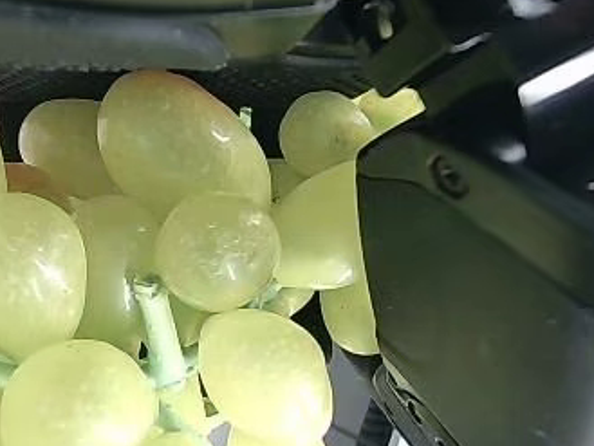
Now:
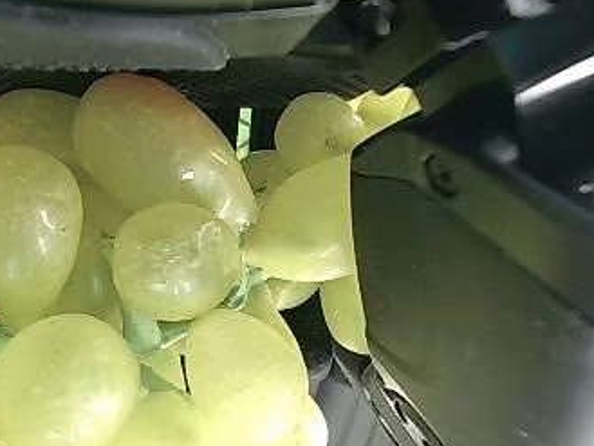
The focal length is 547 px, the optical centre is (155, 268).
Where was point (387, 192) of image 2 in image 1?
on the gripper
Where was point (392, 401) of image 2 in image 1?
on the gripper
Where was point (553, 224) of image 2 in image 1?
on the gripper
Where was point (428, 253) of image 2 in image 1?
on the gripper
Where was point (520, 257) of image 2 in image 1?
on the gripper
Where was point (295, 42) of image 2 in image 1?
on the gripper
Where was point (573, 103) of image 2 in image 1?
on the gripper
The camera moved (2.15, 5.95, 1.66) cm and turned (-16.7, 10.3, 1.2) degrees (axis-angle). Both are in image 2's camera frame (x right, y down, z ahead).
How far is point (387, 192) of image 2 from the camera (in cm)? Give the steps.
In image 1: it moves with the camera, so can't triangulate
Depth ~ 7.2 cm
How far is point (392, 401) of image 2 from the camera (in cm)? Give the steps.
In image 1: it moves with the camera, so can't triangulate
Depth ~ 9.9 cm
